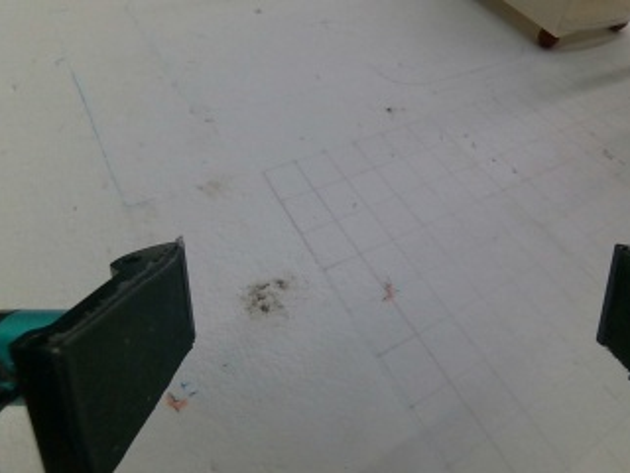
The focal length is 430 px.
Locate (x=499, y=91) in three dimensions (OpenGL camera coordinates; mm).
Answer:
(141, 111, -315)

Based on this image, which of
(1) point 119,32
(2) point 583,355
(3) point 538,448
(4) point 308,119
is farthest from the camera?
(1) point 119,32

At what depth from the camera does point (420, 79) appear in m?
0.317

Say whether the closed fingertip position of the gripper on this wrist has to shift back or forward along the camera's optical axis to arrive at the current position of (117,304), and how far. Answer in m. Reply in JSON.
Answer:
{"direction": "back", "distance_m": 0.041}

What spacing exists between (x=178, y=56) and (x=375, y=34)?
16.0cm

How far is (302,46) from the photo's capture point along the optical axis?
33.7 cm

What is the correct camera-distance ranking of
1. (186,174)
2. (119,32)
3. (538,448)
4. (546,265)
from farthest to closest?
(119,32) > (186,174) > (546,265) > (538,448)

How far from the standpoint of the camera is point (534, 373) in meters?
0.176

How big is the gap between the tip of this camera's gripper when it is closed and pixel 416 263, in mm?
104

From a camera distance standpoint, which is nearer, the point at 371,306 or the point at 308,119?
the point at 371,306

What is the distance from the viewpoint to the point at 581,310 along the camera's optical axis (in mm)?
197

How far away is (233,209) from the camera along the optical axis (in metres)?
0.228

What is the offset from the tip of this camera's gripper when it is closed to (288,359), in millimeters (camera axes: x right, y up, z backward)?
(-30, -43, -66)

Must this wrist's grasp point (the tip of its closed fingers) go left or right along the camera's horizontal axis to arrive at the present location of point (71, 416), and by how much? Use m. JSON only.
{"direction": "left", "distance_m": 0.053}

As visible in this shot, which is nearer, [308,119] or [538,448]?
[538,448]

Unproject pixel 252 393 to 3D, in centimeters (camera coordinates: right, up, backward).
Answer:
(-2.4, -6.1, -16.9)

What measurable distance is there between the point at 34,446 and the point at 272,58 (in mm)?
274

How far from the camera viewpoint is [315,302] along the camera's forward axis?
0.195m

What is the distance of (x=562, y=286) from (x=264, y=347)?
14.9 cm

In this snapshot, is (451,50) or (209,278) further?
(451,50)

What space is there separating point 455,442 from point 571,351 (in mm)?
72

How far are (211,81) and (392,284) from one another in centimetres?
19.3

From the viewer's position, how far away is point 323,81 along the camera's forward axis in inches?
12.10

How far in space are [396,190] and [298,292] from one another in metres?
0.088

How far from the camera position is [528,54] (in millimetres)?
356

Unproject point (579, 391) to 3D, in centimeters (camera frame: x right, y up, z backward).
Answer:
(11.3, -6.6, -17.2)

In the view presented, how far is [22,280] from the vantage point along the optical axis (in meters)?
0.197
